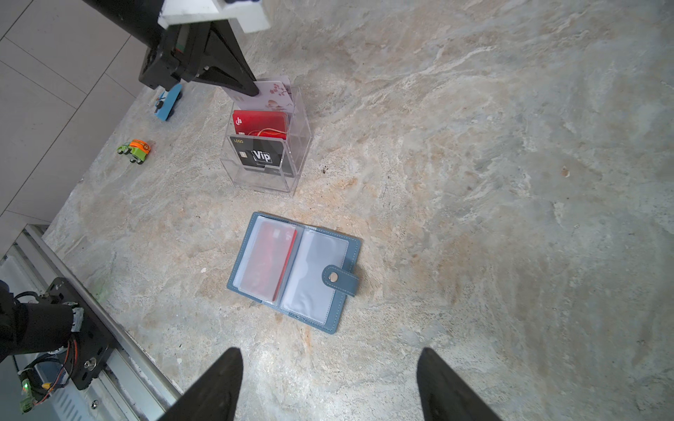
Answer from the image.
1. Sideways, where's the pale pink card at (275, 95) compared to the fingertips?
Left 6.1 cm
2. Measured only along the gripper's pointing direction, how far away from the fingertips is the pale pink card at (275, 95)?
28.5 cm
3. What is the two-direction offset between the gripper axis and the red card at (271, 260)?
Left 6.4 cm and down 8.2 cm
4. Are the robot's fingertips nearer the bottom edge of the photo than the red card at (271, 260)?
Yes
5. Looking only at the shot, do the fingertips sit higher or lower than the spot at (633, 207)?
Lower
